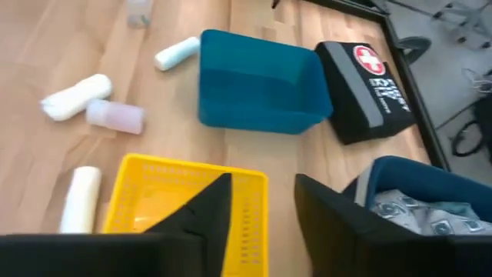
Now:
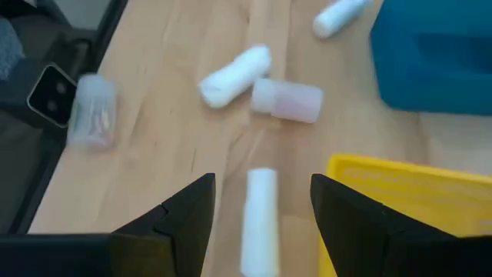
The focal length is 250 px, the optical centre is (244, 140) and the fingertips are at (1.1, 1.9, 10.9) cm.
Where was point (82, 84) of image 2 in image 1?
out of view
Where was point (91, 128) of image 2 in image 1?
out of view
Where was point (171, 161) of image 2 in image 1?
[9, 162]
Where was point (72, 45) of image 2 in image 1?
out of view
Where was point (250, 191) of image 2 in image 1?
[72, 184]
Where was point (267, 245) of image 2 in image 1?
[79, 222]
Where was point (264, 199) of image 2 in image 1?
[82, 189]
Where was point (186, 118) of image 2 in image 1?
[31, 128]
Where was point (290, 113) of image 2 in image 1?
[119, 126]
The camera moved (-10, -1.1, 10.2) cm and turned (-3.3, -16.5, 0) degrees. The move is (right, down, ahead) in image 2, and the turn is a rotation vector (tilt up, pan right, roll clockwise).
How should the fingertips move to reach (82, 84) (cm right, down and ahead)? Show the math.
In image 1: out of view, so can't triangulate
Estimated depth ≈ 21.4 cm
Right of the camera ≈ -14.0 cm
Down from the camera ≈ -4.9 cm
Offset = (right, down, depth) - fingertips = (-14.0, -4.9, 21.4) - (1.1, 1.9, 10.9) = (-15.1, -6.8, 10.5) cm
Between the fingers? no
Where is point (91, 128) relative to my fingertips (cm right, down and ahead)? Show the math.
In image 1: out of view, so can't triangulate
Estimated depth ≈ 21.1 cm
Right of the camera = (x - centre x) × depth / focal length = (91 - 244) × 21.1 / 250 = -12.9 cm
Down from the camera = (y - centre y) × depth / focal length = (128 - 140) × 21.1 / 250 = -1.0 cm
Offset = (right, down, depth) - fingertips = (-12.9, -1.0, 21.1) - (1.1, 1.9, 10.9) = (-14.0, -2.9, 10.2) cm
Between the fingers? no
